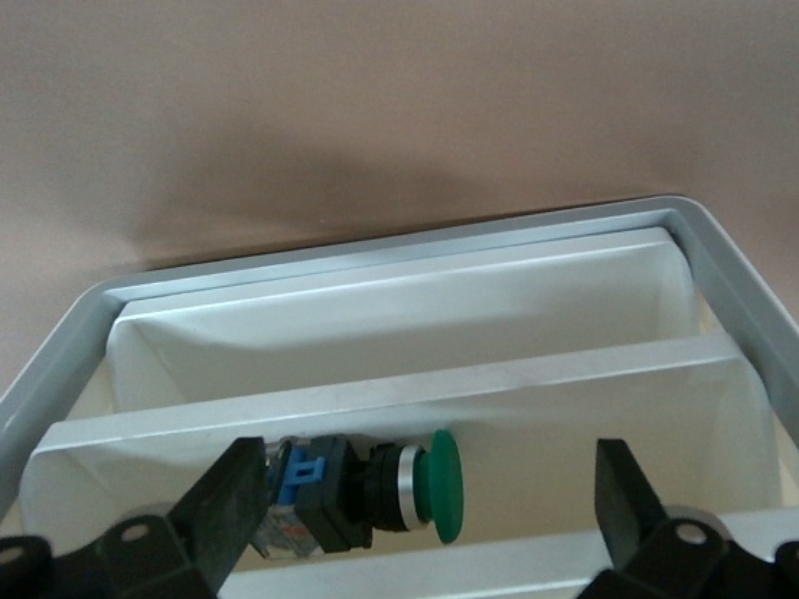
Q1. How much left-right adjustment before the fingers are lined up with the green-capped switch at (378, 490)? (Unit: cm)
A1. 2.0 cm left

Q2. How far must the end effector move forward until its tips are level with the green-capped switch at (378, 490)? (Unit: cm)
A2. 2.6 cm

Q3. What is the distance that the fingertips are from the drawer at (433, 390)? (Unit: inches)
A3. 1.4 in

